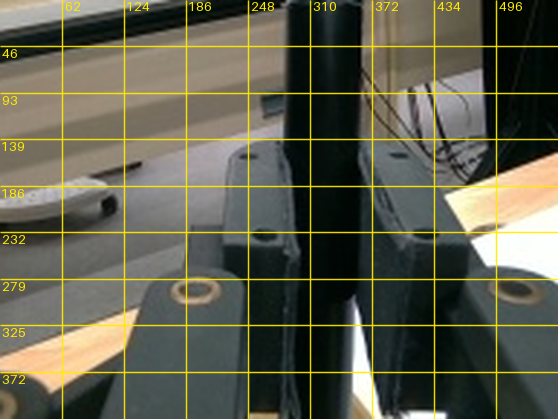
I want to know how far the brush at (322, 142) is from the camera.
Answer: about 0.09 meters
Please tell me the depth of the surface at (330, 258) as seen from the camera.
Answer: about 0.10 meters
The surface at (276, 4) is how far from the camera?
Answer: about 1.12 meters
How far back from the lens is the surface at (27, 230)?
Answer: about 1.93 meters
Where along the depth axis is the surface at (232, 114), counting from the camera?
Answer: about 1.56 meters
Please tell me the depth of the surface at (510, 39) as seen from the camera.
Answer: about 1.49 meters
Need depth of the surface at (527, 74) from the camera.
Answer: about 1.48 meters
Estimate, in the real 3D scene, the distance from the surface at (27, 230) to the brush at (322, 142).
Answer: about 2.01 meters
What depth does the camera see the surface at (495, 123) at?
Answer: about 1.62 meters
